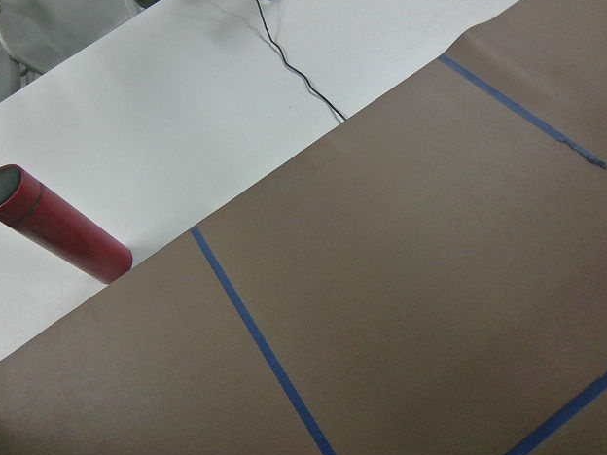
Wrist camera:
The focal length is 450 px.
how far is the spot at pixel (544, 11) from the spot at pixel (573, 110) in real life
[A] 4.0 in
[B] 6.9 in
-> B
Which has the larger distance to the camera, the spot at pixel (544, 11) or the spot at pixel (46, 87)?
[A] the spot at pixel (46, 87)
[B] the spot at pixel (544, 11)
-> A
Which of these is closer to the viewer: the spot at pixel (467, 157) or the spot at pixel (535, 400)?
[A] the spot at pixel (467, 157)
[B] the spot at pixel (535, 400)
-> B
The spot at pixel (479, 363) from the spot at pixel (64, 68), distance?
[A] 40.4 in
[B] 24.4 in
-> A
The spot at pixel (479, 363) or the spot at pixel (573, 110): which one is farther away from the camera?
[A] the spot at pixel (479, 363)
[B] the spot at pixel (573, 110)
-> B
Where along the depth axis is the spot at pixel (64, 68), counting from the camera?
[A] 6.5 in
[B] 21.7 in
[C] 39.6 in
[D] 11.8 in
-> C
